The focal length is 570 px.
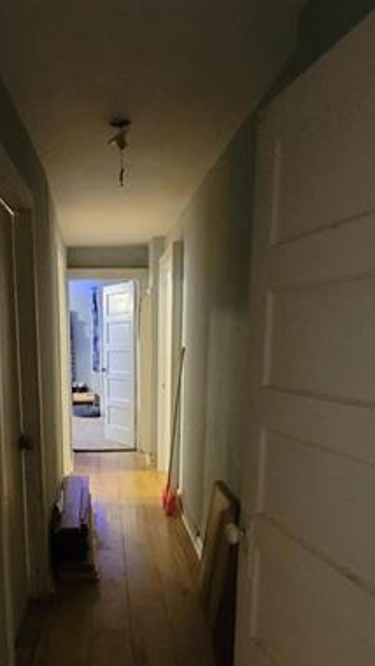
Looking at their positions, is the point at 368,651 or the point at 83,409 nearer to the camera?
the point at 368,651

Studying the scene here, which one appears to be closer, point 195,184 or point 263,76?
point 263,76

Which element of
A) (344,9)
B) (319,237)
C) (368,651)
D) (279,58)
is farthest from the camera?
(279,58)

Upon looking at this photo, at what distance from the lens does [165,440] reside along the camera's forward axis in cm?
566

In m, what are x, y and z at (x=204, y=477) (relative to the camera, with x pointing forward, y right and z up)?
(3.58, 0.11, -0.94)

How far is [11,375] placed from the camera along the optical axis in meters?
2.69

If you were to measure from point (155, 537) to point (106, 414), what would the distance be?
12.5 ft

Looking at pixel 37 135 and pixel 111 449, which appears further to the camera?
pixel 111 449

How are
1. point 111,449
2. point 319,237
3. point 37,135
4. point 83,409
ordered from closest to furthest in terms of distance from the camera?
point 319,237
point 37,135
point 111,449
point 83,409

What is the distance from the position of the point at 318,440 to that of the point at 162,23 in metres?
1.35

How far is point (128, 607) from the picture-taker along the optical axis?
2.78 meters

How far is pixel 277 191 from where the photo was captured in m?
1.57

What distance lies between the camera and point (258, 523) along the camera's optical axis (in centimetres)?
156

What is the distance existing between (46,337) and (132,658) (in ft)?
6.18

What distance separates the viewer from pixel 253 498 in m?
1.59

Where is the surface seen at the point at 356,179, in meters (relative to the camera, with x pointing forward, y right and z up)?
(1.23, 0.32, 0.28)

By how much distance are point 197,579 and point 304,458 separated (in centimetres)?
215

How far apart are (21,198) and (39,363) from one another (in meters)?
0.83

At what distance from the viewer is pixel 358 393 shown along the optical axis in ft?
3.80

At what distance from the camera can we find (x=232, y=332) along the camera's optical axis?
9.49 feet

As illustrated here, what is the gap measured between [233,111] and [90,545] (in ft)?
7.75

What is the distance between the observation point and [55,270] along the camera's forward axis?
14.1ft

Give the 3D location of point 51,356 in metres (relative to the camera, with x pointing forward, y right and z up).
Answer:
(3.69, -0.90, -0.17)
